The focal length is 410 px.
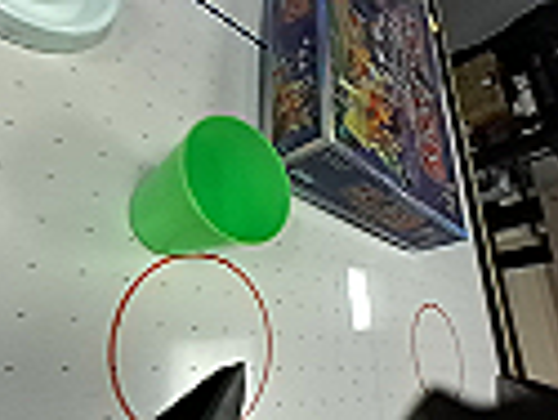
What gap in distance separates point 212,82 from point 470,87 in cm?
183.7

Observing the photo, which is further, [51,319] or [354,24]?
[354,24]

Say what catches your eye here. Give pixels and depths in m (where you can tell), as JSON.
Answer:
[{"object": "cup", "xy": [212, 185], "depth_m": 0.289}, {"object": "red ring", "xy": [189, 337]}]

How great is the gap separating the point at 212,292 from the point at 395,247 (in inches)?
10.69

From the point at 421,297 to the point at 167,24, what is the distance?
1.348 ft

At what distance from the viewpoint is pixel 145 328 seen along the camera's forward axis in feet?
0.841

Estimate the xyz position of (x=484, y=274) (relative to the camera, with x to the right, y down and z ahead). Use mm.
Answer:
(342, 108, 656)

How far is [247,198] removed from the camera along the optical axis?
27.7 cm

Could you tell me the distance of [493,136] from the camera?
1.866 metres

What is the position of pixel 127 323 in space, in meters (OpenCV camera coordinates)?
(-0.091, 0.069, 0.250)

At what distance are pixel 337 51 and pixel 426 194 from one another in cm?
17.0

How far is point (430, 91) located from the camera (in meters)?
0.530

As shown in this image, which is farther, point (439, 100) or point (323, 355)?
point (439, 100)

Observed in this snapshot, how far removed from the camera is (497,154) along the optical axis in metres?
1.763

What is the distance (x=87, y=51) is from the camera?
282 millimetres

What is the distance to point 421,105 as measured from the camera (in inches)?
19.21

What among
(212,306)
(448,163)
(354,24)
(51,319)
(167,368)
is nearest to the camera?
(51,319)

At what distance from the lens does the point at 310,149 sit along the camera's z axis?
1.041ft
